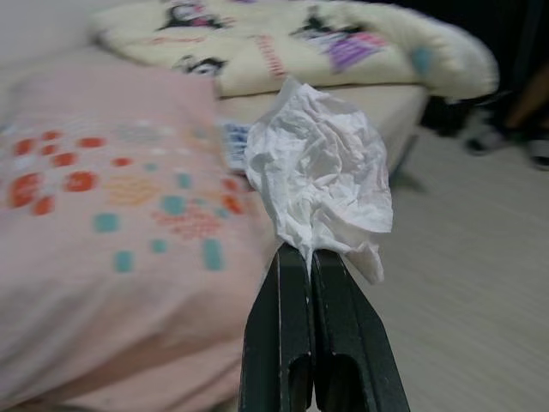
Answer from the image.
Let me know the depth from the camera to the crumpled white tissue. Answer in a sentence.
The crumpled white tissue sits 11.3 cm from the camera.
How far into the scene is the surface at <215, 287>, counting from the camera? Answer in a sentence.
Measured from the camera, the surface at <215, 287> is 40.0 cm away.
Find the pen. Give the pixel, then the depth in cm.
I'd need a view that shows the pen, and this one doesn't.
